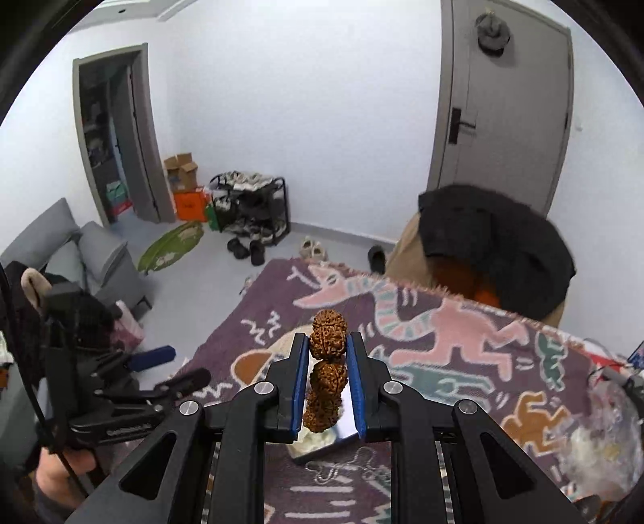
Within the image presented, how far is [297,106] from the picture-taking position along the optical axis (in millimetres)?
1373

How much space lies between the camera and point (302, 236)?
79.02 inches

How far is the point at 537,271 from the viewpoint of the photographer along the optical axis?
1.433 ft

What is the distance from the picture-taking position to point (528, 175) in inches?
41.66

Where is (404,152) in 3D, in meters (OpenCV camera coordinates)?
(0.489, -0.779, 1.349)

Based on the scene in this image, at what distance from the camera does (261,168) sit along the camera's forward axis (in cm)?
178.2

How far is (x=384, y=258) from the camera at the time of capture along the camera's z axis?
1.789 metres

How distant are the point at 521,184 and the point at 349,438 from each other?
1.680m

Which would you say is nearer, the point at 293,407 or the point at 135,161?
the point at 293,407

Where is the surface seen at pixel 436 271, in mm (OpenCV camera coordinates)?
(280, -16, 585)

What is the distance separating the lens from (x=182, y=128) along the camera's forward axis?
1.743 m

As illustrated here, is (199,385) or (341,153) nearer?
(199,385)

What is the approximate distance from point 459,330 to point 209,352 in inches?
16.98

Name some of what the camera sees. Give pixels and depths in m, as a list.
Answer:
- patterned blanket (463, 343): 0.381 m
- grey door (499, 101): 0.875 m

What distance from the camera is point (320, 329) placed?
12.7cm

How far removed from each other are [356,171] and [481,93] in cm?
99.8

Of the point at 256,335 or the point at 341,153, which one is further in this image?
the point at 341,153

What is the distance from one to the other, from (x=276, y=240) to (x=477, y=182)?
150.8cm
